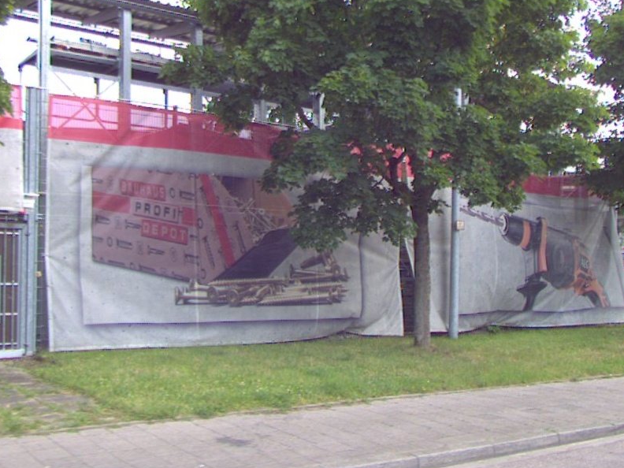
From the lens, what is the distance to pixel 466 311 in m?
18.1

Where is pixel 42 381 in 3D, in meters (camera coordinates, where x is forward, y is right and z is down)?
(9.31, -3.33, 1.75)

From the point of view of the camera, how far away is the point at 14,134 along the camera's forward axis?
11752mm

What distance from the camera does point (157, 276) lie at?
513 inches

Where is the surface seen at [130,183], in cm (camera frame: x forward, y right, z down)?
(1296, -308, -82)

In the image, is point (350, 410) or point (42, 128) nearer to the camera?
point (350, 410)

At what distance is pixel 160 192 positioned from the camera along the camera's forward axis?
13.2m

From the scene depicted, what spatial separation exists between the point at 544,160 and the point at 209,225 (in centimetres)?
569

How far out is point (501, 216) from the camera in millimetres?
18701

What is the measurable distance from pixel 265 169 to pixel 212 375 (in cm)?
475

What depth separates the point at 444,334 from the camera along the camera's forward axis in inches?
589

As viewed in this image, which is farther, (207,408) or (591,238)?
(591,238)

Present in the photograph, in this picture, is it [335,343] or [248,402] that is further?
[335,343]

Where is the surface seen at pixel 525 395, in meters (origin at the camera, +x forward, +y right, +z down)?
(9.66, 2.60, 1.92)

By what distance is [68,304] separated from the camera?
12.1 meters

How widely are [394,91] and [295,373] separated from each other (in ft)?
12.4

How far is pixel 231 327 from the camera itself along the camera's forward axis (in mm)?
13670

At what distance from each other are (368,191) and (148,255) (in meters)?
3.95

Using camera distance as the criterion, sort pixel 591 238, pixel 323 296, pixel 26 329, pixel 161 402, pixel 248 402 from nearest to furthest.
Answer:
pixel 161 402 < pixel 248 402 < pixel 26 329 < pixel 323 296 < pixel 591 238

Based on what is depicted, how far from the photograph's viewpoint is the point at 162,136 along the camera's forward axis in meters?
13.3

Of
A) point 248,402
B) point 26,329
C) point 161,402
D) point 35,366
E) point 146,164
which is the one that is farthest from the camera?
point 146,164

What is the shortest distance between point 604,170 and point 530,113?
249 inches

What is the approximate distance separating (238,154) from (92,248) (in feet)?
10.8
